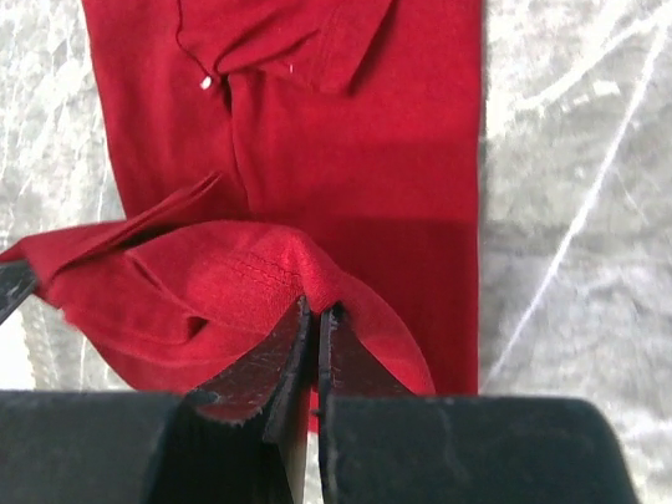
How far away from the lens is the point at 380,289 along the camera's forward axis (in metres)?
0.25

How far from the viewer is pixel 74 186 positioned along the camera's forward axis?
0.37 meters

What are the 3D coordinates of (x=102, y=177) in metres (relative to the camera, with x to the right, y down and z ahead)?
(-0.168, -0.054, 0.349)

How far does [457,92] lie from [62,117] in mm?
295

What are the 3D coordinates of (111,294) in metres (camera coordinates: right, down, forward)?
(-0.099, 0.019, 0.214)

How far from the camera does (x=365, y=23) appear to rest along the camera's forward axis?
0.22 metres

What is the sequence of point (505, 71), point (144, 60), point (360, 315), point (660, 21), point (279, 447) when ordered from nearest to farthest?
point (279, 447) < point (360, 315) < point (660, 21) < point (505, 71) < point (144, 60)

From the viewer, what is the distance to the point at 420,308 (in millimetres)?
239

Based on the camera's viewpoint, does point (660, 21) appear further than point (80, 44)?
No

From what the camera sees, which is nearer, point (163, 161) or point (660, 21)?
point (660, 21)

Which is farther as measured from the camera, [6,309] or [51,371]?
[51,371]

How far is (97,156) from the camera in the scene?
0.35 metres

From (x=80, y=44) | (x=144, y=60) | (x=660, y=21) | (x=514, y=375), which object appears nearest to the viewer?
(x=660, y=21)

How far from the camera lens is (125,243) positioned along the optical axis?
0.23 meters

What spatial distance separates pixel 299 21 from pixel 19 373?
42.8cm

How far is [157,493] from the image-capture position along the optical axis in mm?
31

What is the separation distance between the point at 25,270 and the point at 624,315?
280 millimetres

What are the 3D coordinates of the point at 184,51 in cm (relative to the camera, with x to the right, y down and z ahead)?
(-8.2, -10.9, 26.4)

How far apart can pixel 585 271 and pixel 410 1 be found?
14.0 centimetres

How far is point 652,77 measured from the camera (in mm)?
184

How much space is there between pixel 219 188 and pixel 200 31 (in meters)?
0.08

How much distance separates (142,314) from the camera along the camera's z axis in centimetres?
20.5

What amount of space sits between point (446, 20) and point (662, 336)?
0.16 meters
